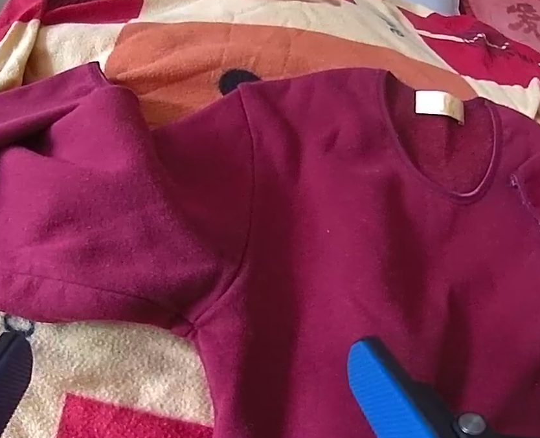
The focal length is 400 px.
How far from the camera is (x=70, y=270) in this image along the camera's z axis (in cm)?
15.8

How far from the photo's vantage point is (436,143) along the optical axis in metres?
0.285

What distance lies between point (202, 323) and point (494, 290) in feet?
0.625

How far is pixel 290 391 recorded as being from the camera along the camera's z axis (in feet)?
0.557

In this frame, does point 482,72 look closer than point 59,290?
No

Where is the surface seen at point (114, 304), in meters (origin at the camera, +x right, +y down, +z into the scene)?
(-0.065, 0.037, 0.156)

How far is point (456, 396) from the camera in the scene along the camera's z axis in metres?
0.176

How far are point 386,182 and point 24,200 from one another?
214 mm

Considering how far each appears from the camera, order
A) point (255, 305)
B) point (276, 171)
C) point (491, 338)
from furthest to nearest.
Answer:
point (276, 171)
point (491, 338)
point (255, 305)

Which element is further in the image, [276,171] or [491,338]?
[276,171]

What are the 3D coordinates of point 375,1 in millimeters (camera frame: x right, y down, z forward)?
(150, -277, 449)

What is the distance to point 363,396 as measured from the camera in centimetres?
10.3

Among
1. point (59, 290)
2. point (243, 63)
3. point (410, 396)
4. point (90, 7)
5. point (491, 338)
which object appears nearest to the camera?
point (410, 396)

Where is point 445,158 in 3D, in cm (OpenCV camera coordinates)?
(13.7, -4.6, 28.4)

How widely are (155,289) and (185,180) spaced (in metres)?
0.075

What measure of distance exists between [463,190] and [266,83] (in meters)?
0.164

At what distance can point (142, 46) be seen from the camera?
297 mm

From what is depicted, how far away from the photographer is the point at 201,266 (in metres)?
0.177

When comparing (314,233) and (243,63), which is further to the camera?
(243,63)

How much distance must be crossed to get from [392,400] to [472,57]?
43.8 centimetres

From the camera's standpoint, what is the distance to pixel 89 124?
0.192 m

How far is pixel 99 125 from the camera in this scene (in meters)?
0.190

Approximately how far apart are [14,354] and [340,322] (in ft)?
0.470
